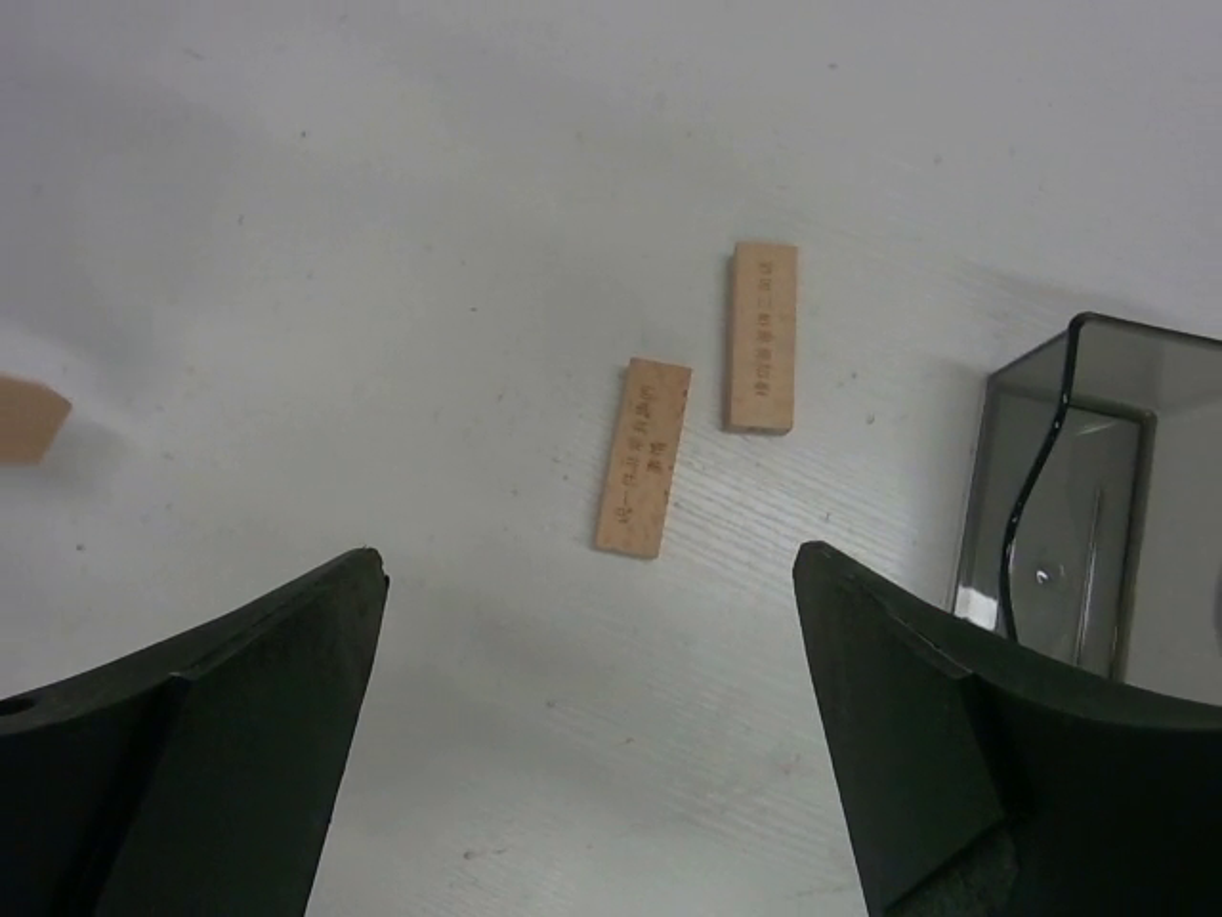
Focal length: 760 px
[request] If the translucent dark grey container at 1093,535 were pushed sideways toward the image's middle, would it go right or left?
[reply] left
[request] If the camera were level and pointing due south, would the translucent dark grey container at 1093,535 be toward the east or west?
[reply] west
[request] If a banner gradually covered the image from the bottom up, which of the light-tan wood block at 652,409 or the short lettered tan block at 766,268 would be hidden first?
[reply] the light-tan wood block
